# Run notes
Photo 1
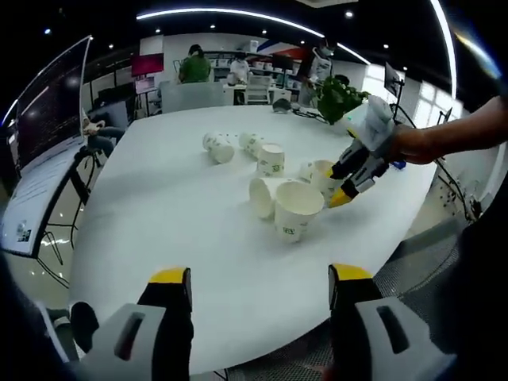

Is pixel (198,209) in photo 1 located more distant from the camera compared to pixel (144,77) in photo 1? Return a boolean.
False
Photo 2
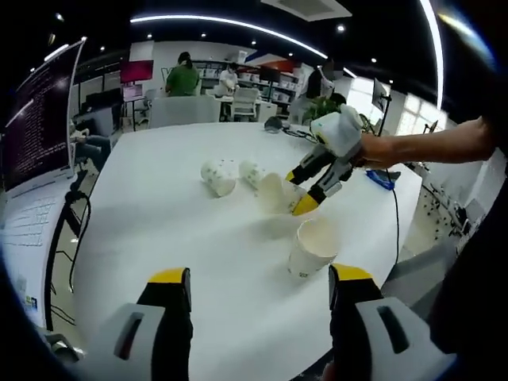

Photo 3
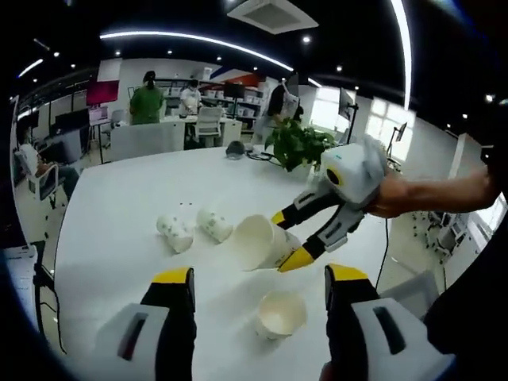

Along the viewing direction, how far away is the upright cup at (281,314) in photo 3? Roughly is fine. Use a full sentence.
The depth of the upright cup at (281,314) in photo 3 is 7in.
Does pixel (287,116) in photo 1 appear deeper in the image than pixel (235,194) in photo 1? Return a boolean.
True
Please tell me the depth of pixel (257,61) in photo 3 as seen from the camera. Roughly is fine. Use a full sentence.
The picture puts pixel (257,61) in photo 3 at a depth of 167in.
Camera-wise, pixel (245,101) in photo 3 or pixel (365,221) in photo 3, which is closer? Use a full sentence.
When pixel (245,101) in photo 3 and pixel (365,221) in photo 3 are compared by distance to the camera, the closer is pixel (365,221) in photo 3.
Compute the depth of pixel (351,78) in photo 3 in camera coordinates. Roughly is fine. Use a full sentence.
Seen from the camera, pixel (351,78) in photo 3 lies at a depth of 147in.
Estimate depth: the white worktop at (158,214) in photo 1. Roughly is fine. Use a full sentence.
Along the camera's viewing axis, the white worktop at (158,214) in photo 1 is 11in out.
